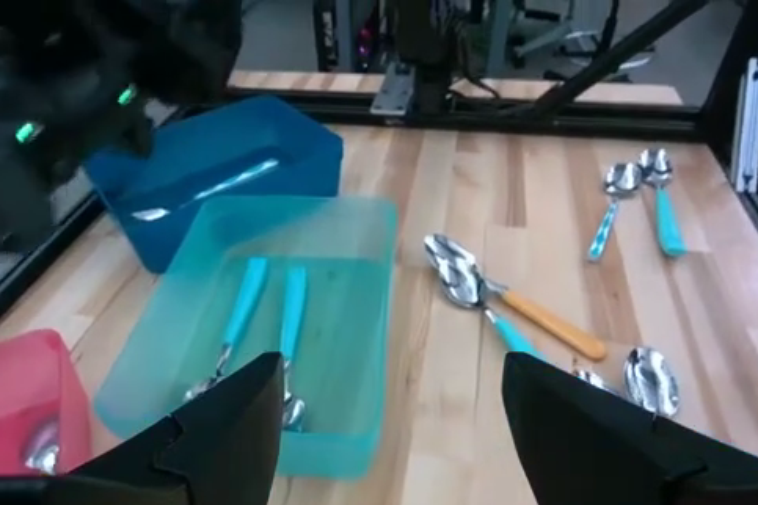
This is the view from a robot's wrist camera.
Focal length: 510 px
**Question:** Is the orange-handled metal spoon @ (532, 311) still farther away than 200 mm along the line the tool tip is pointing? Reply YES or NO.
**Answer:** YES

**Question:** To get my fingers lined up with the orange-handled metal spoon @ (532, 311), which way and how far do I move sideways?
**Answer:** 150 mm right, approximately.

